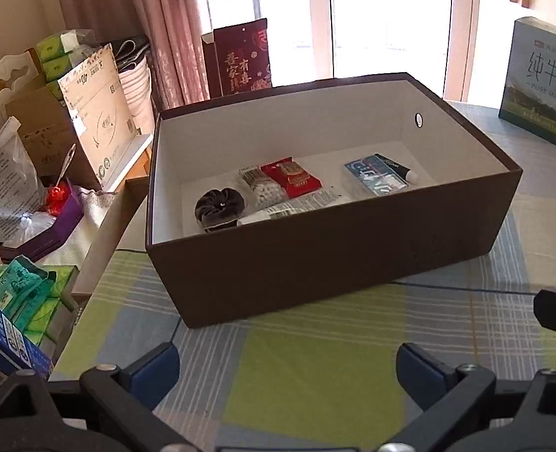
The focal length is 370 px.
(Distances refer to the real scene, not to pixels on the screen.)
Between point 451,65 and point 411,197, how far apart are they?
1.62 m

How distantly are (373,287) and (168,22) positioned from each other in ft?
4.92

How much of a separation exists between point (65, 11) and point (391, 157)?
180.9 cm

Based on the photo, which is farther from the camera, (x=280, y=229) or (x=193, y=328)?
(x=193, y=328)

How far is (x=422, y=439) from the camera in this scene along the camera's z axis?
5.9 centimetres

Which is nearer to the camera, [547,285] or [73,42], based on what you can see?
[547,285]

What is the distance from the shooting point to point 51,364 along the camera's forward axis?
50.6 cm

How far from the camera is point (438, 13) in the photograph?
139.2 cm

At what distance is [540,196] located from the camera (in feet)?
1.45

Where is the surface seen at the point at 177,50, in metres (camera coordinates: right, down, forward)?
(-0.444, -0.782, 1.473)

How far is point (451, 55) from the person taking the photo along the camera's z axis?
149.3 centimetres

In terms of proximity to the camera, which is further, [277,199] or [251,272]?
[277,199]

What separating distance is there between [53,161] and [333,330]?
110.8 cm

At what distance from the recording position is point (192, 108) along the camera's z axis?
45.3 cm

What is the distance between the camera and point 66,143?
1013 millimetres

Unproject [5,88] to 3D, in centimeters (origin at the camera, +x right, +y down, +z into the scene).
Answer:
(-102.0, -54.2, 104.4)

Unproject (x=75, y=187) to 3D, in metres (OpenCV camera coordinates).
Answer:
(-0.642, -0.132, 1.051)

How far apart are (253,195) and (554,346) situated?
38.9 centimetres

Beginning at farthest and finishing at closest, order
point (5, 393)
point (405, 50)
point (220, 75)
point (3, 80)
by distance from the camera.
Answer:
point (405, 50) → point (3, 80) → point (220, 75) → point (5, 393)

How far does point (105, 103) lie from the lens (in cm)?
117.3

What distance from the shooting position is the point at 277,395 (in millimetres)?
293

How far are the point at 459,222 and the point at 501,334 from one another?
121 millimetres

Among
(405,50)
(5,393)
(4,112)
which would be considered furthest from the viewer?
(405,50)
